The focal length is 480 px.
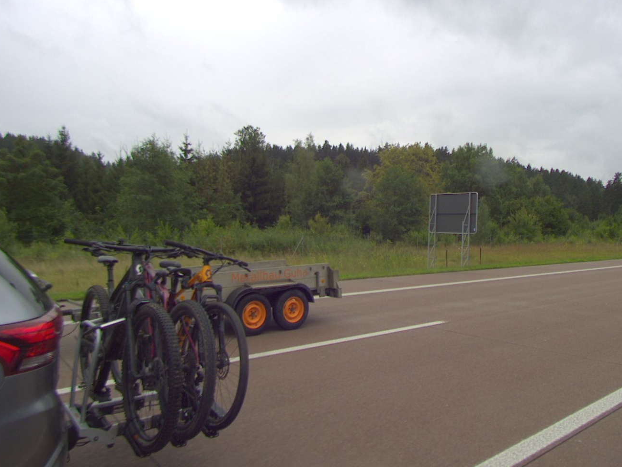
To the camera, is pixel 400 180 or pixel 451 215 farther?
pixel 400 180

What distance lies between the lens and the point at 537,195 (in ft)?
246

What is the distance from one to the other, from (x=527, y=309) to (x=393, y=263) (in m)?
13.6

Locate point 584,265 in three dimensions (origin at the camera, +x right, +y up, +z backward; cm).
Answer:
(1280, -145, -2133)

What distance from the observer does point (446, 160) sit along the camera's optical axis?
61.8 meters

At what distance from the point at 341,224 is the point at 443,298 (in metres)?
28.7

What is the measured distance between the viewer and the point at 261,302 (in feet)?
23.9

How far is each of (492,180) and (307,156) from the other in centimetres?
2513

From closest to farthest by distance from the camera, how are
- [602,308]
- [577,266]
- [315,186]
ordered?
[602,308], [577,266], [315,186]

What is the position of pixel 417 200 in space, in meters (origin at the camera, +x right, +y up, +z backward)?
(10.77, 3.19, -47.40)

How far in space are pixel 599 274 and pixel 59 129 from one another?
66858 mm

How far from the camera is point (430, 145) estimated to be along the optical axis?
57705 millimetres

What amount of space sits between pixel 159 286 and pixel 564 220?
84948 mm

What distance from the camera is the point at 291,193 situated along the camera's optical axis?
5745 cm

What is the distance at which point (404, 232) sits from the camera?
47.7 metres

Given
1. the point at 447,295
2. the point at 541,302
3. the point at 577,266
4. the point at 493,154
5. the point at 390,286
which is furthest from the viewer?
the point at 493,154

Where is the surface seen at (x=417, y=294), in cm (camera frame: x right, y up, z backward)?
(264, -145, -1160)

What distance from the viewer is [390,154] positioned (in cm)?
5634

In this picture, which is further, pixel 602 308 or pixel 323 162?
pixel 323 162

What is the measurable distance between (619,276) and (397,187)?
98.5 feet

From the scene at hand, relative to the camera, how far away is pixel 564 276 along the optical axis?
636 inches

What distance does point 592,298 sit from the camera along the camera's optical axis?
10484 millimetres

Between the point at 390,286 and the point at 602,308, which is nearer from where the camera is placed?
the point at 602,308
